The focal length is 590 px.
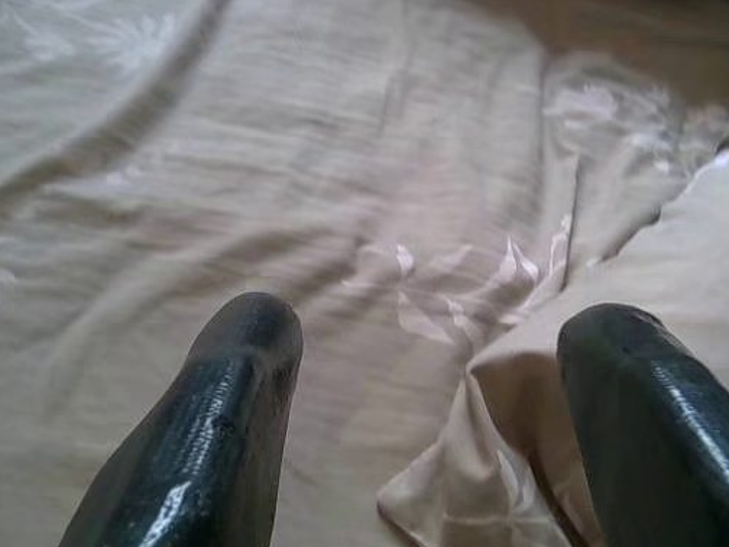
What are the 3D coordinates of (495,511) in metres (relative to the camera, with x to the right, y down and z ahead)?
(0.064, 0.117, 0.277)

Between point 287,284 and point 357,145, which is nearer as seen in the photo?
point 287,284

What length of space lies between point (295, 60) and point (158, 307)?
0.222 m

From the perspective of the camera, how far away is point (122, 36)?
1.371ft

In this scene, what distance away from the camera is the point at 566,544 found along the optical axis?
0.283 metres

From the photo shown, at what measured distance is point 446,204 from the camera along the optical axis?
0.403 m

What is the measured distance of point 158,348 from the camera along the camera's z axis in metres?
0.318

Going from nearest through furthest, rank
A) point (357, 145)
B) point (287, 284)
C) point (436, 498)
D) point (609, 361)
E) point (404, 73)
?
1. point (609, 361)
2. point (436, 498)
3. point (287, 284)
4. point (357, 145)
5. point (404, 73)

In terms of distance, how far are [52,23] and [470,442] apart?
389mm

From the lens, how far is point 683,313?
0.923 feet

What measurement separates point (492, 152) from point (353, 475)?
26.0 centimetres

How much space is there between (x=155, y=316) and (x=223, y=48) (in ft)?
0.713

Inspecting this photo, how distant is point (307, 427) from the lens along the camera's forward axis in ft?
1.030

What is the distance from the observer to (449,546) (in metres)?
0.284

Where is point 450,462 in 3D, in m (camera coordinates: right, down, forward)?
(0.044, 0.096, 0.291)

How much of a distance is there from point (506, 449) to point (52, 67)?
0.371m

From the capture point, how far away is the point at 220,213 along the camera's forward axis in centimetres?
36.4

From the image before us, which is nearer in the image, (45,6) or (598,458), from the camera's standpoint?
(598,458)

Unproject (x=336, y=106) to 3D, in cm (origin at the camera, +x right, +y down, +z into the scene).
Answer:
(-2.0, -12.1, 42.9)

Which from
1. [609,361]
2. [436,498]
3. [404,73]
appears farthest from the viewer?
[404,73]

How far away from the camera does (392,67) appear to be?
0.462 meters

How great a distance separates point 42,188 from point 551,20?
441 mm

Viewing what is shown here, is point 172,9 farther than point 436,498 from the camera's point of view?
Yes
